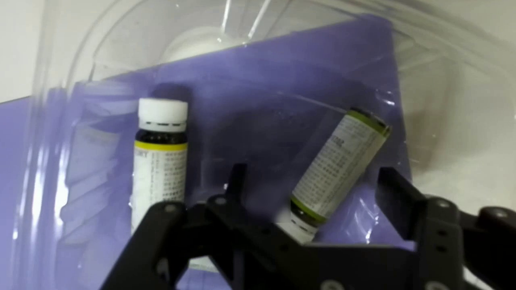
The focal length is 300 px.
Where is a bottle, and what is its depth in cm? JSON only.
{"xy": [160, 142], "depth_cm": 13.4}
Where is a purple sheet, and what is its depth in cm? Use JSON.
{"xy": [269, 92], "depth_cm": 16.0}
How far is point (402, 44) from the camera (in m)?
0.166
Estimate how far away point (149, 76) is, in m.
0.150
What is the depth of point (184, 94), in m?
0.154
